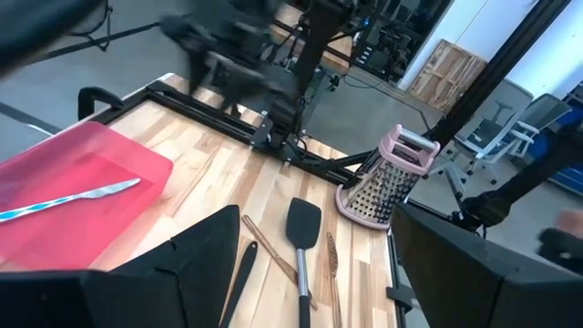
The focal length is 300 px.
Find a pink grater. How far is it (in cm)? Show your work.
Pixel: (389, 173)
Endpoints: (355, 220), (413, 133)
Apparent size = √((413 - 355)² + (220 - 133)²) = 105 px
Actual size ≈ 25.1 cm
Distance = focal length × actual size / apparent size = 300 × 25.1 / 105 = 71.7 cm
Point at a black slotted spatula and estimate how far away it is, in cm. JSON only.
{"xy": [304, 213], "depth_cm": 68.8}
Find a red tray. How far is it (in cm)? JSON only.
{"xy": [57, 238], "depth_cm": 44.4}
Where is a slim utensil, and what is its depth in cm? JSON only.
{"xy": [114, 188], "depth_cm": 54.6}
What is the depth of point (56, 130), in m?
1.736
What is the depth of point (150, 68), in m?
2.646
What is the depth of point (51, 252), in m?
0.425
